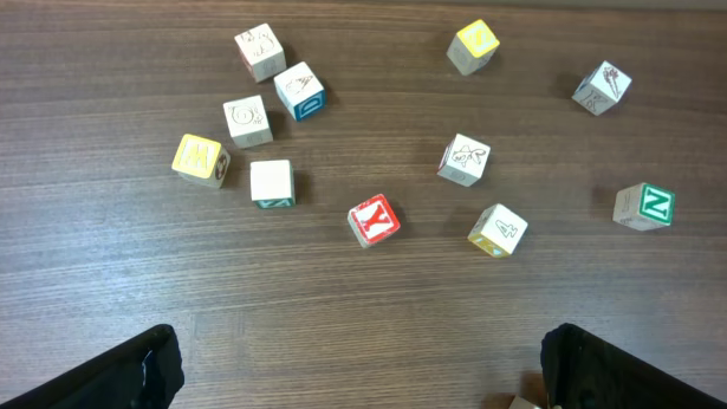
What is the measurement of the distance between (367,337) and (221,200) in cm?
16.1

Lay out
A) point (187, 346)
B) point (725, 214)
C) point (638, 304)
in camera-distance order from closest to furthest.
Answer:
point (187, 346)
point (638, 304)
point (725, 214)

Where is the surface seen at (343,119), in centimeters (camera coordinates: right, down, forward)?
(-1.8, -7.5, 34.1)

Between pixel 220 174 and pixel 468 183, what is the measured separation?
205mm

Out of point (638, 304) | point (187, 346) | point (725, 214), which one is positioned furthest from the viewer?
point (725, 214)

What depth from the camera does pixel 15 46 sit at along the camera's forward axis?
1.093ft

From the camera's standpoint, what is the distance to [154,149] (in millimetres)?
322

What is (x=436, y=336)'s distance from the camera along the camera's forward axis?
0.997 ft

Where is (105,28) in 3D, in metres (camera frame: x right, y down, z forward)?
(-0.230, -0.157, 0.344)

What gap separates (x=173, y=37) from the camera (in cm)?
34.7

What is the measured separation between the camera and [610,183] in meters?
0.348

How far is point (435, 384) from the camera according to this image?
0.968 feet

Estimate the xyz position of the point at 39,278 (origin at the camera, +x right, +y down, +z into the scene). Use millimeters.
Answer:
(-246, 56, 291)

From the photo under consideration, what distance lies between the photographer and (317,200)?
322mm

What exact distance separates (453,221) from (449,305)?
70 millimetres

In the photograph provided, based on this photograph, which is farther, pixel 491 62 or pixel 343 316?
pixel 491 62

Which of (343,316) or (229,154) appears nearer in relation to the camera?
(343,316)

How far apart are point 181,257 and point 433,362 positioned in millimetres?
215

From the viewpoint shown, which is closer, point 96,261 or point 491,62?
point 96,261

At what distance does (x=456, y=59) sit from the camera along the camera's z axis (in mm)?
357

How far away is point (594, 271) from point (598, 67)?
0.183 m

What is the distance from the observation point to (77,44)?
338mm

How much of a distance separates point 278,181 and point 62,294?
185mm
